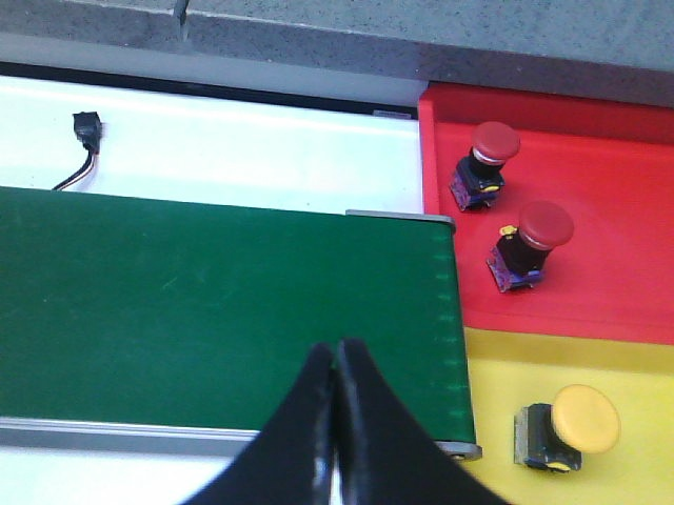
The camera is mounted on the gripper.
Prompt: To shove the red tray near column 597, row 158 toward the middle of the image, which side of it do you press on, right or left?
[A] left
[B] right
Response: B

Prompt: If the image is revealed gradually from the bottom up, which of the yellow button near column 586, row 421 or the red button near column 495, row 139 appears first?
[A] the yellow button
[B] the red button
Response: A

